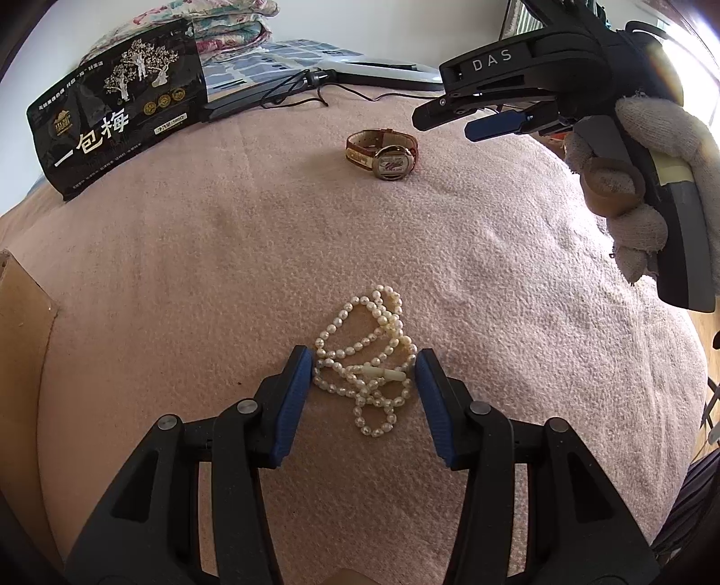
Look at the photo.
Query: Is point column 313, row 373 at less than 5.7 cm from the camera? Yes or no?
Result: No
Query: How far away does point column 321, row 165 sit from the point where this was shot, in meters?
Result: Around 0.206 m.
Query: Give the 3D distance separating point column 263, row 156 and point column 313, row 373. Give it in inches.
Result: About 7.4 in.
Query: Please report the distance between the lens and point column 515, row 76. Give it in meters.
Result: Point column 515, row 76 sits about 0.087 m away.
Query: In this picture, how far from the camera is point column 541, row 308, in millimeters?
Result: 147 mm from the camera.
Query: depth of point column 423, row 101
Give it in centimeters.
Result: I'd say 34.0 cm.
